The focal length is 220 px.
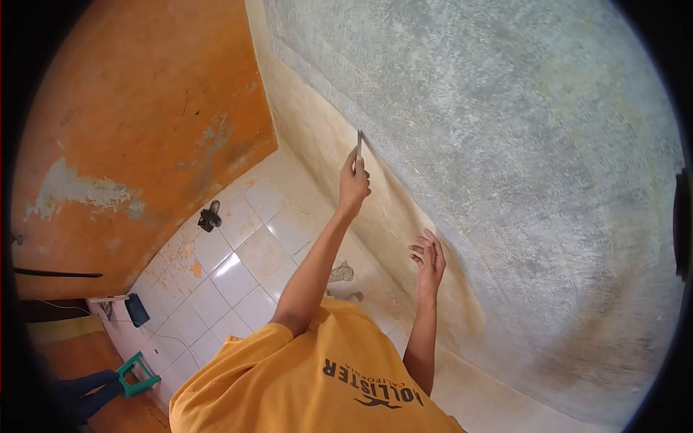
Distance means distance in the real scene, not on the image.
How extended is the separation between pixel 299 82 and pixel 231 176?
1086 millimetres

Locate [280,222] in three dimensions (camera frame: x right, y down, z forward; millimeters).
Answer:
(-518, -20, 1557)

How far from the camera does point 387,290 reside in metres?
1.56

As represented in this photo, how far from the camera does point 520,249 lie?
0.998ft

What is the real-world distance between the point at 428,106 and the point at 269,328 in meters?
0.43

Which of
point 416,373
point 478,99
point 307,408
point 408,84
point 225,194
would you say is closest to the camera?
point 307,408

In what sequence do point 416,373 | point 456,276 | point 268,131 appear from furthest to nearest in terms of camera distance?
point 268,131 → point 456,276 → point 416,373

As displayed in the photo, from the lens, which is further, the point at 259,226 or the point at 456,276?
the point at 259,226

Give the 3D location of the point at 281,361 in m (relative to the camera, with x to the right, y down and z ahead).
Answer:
(-0.093, 0.182, 0.246)

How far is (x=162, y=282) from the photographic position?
51.92 inches

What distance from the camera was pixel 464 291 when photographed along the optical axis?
0.62 m

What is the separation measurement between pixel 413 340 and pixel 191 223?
1743 mm

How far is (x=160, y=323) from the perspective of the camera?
1.28m

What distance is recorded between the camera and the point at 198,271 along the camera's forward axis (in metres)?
1.41

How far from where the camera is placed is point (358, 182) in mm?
459

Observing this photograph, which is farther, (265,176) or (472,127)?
(265,176)

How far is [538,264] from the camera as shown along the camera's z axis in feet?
0.91

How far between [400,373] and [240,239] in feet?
4.88

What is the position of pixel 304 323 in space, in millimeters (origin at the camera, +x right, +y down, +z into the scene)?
(-91, 190, 394)

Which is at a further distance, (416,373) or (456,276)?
(456,276)

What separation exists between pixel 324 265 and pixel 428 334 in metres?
0.28

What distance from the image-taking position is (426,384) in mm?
387

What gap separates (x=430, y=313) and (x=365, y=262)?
1129 mm
